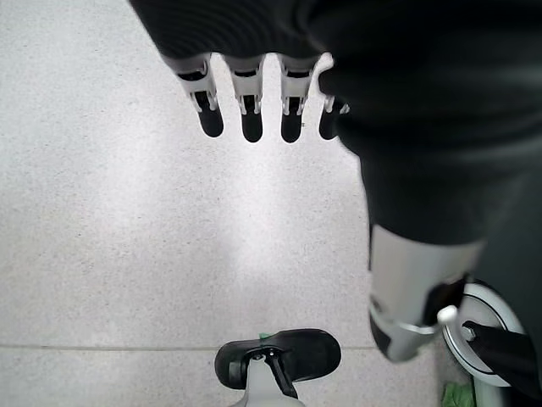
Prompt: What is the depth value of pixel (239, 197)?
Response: 0.532 m

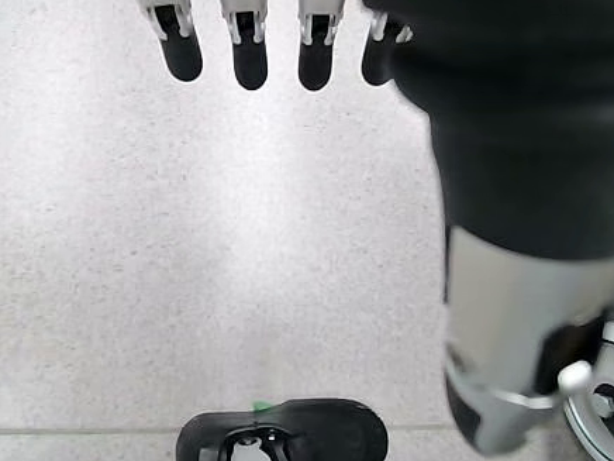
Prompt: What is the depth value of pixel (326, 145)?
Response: 0.545 m

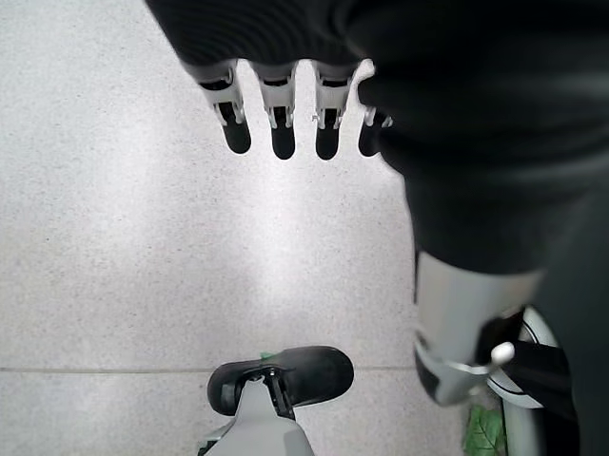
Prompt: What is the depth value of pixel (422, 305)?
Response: 0.086 m

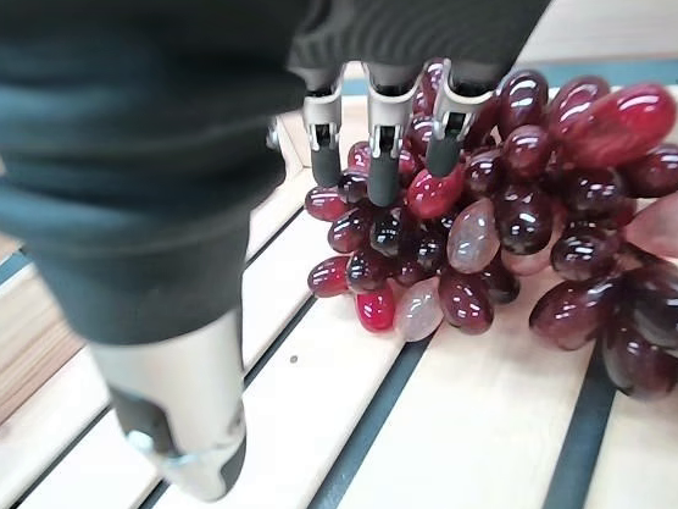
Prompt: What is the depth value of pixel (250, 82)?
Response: 0.050 m

